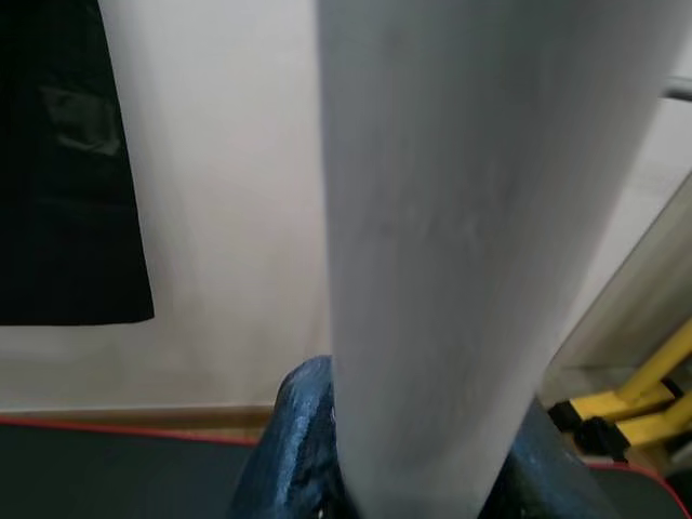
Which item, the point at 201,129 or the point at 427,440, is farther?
the point at 201,129

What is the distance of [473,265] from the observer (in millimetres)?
50

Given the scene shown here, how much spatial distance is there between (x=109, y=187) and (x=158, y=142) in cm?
8.0

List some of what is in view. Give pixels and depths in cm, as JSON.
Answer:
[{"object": "handle", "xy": [465, 248], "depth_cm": 4.9}]

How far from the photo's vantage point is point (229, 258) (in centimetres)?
60.0

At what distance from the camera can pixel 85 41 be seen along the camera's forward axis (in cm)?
39.2

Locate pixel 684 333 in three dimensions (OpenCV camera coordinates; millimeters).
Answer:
(685, 159, 882)

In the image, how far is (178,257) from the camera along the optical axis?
1.894ft

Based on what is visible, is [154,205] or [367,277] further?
[154,205]

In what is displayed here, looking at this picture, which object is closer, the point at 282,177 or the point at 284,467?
the point at 284,467

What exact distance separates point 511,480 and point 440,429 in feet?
0.051

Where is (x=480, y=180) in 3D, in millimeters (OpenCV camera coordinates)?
(14, -8, 45)

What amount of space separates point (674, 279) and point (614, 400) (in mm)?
297

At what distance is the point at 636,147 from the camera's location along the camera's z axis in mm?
48

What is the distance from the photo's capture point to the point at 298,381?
76 millimetres

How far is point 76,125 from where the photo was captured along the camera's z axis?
430mm

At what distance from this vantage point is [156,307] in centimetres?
64.3

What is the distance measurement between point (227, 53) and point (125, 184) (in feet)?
0.623
